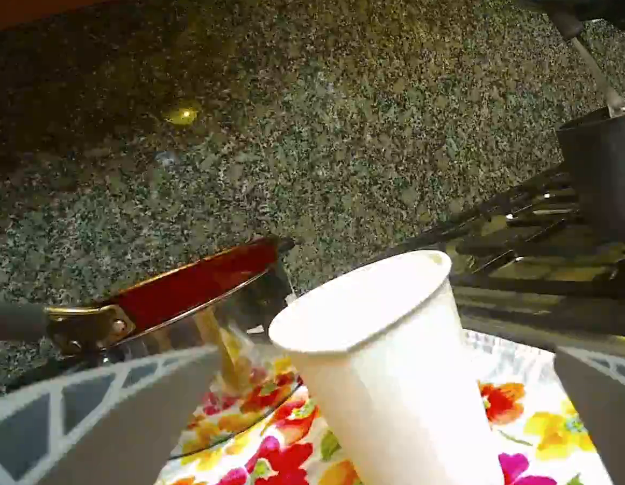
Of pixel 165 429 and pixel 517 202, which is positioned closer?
pixel 165 429

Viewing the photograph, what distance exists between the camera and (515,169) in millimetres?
849

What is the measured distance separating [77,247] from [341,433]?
1.673ft

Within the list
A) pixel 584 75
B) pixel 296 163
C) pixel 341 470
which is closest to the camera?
pixel 341 470

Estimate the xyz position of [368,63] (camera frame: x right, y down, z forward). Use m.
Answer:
(0.079, -0.263, 0.755)

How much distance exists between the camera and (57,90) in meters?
0.620

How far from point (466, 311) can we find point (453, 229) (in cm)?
28.3

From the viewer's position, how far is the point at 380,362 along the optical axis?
186 mm

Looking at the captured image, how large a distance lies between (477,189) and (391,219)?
169 mm

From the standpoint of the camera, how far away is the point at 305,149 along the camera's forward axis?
28.43 inches

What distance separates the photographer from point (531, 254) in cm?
45.5

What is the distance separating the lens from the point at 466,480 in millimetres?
208

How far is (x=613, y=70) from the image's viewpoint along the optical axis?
0.946 metres

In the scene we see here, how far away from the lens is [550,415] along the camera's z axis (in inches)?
10.23

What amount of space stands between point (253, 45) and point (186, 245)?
0.281 metres

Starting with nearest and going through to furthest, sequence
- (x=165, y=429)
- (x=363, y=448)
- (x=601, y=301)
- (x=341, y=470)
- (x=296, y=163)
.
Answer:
(x=165, y=429), (x=363, y=448), (x=341, y=470), (x=601, y=301), (x=296, y=163)

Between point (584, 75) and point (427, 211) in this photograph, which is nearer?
point (427, 211)

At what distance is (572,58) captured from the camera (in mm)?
904

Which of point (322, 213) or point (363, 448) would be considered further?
point (322, 213)

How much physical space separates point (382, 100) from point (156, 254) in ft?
1.268

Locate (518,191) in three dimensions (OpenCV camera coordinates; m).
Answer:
(0.303, -0.073, 0.739)

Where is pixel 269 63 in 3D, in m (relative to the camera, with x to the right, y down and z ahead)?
(-0.061, -0.241, 0.705)

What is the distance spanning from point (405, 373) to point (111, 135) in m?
0.557
